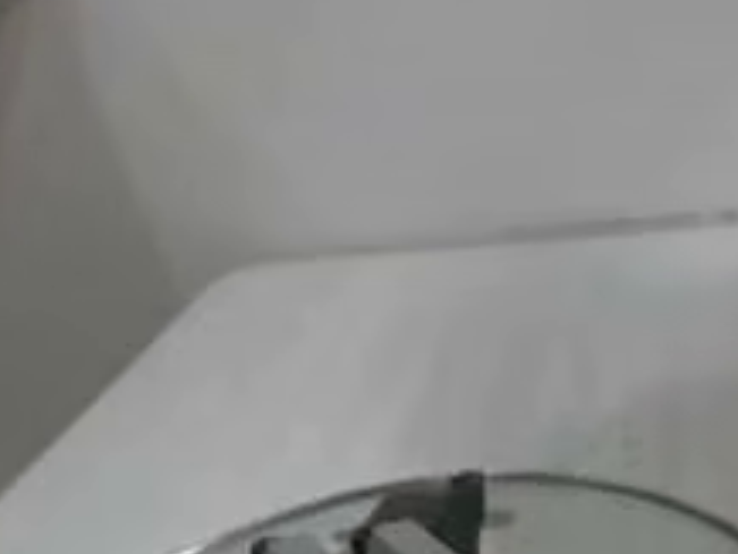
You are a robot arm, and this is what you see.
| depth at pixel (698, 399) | 501mm |
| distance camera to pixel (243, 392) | 615mm |
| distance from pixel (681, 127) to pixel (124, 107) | 372mm |
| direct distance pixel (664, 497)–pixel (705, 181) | 337mm |
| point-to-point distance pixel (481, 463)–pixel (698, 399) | 105mm |
